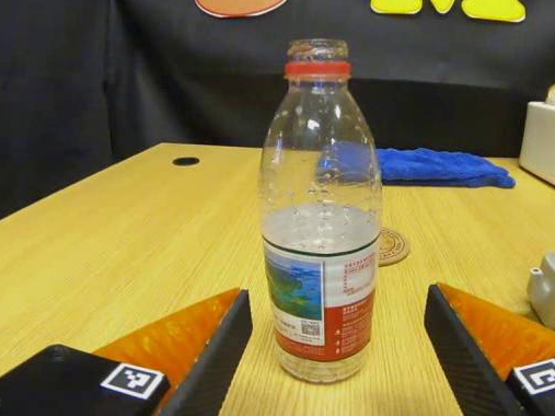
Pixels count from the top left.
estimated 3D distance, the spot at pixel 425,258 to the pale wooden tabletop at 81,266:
34 centimeters.
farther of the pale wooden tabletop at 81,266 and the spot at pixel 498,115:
The spot at pixel 498,115.
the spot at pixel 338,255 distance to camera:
14 centimeters.
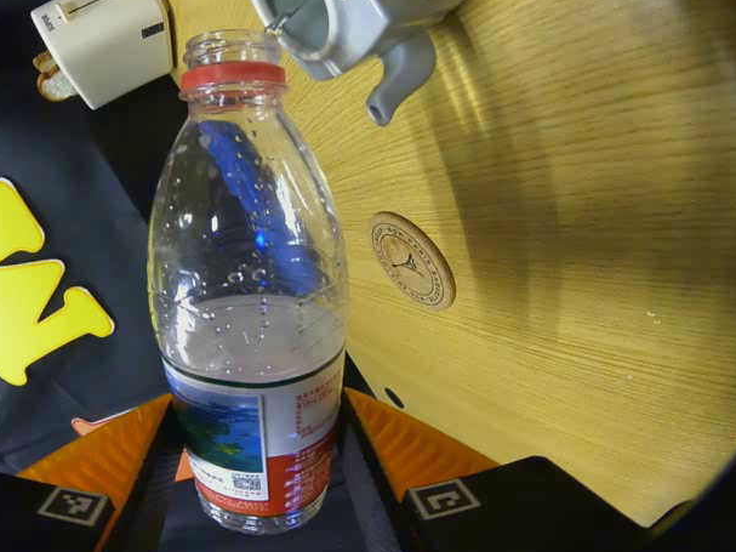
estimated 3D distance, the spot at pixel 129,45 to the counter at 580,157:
43 centimeters.
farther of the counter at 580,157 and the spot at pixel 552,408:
The spot at pixel 552,408.
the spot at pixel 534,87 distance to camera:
13 centimeters.
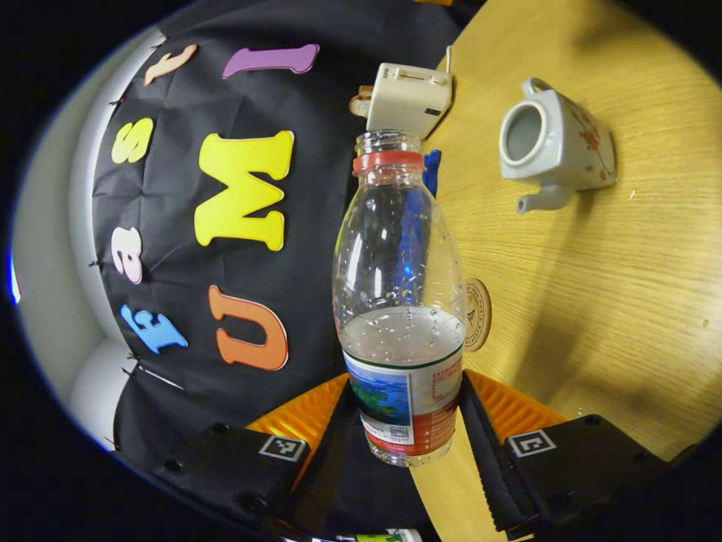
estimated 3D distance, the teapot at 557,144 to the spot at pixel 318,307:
63 centimeters.
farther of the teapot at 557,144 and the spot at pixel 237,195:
The spot at pixel 237,195.
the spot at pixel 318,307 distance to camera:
66 centimeters.
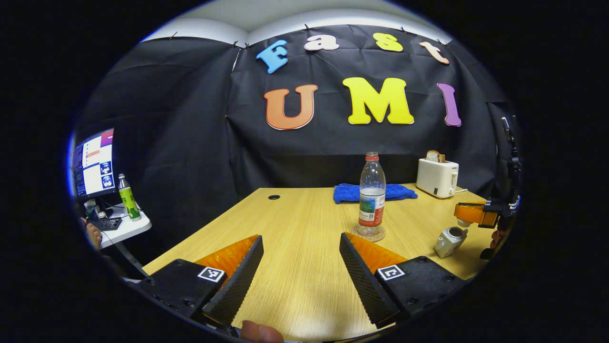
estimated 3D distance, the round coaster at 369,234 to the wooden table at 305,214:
21 centimeters.
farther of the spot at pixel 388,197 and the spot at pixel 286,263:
The spot at pixel 388,197.
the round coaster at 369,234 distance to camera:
30 centimeters.
